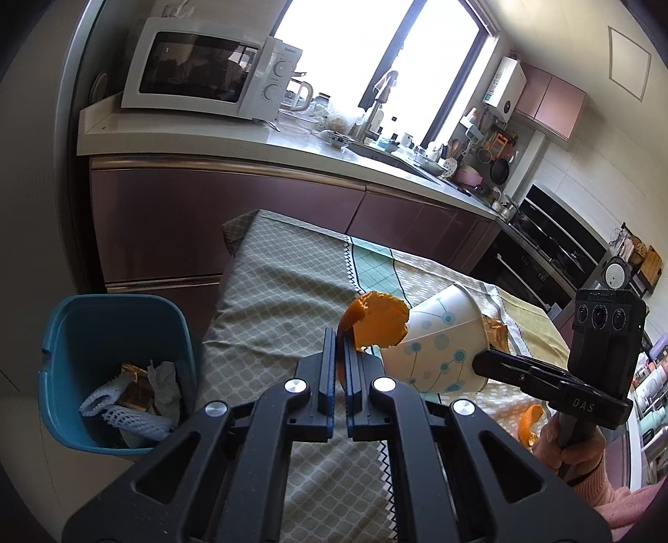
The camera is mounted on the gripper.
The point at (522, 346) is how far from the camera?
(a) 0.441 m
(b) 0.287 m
(a)
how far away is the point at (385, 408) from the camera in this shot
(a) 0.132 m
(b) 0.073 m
(b)
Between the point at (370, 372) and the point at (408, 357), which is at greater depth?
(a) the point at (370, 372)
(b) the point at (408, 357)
(b)
